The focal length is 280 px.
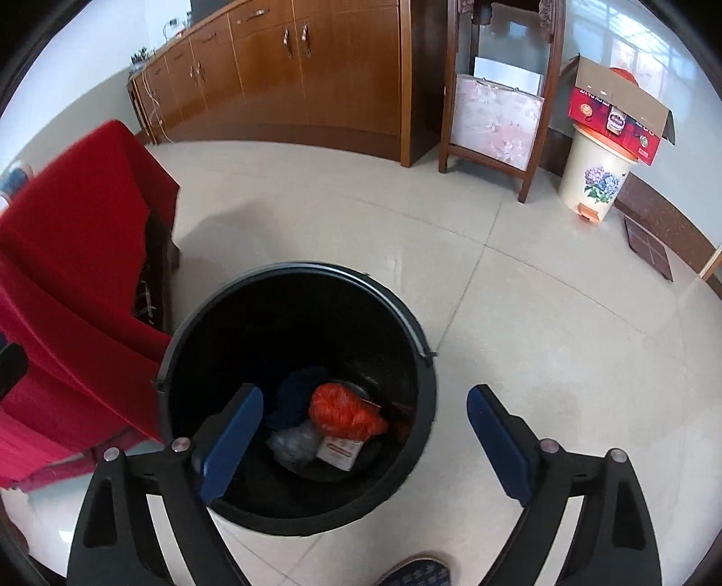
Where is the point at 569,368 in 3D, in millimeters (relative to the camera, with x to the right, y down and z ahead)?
(403, 112, 428)

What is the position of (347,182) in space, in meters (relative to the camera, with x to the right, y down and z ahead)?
(-0.052, -0.396, 0.790)

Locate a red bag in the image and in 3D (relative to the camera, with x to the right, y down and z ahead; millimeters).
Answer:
[345, 413], at (-23, 128, 331)

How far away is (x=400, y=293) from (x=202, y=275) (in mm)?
485

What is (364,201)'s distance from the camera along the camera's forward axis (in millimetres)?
728

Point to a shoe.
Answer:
(414, 572)

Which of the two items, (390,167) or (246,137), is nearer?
(390,167)

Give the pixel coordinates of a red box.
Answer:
[613,117]

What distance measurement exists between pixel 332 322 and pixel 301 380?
13.8cm

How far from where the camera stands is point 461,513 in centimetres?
31.6

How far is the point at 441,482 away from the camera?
34.9 centimetres

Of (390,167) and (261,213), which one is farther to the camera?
(390,167)

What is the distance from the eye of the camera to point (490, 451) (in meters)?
0.083

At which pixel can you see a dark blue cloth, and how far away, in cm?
[293,394], 39.7 cm

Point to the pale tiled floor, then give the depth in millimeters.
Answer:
(519,316), 501 millimeters

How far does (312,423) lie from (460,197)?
0.706 meters

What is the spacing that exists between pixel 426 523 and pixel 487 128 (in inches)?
37.04

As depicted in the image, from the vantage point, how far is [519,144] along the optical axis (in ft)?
1.964

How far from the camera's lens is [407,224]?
0.662 meters

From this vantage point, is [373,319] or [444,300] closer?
[373,319]

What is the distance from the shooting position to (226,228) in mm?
708

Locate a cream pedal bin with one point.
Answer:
(595, 176)

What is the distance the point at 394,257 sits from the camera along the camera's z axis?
601 millimetres
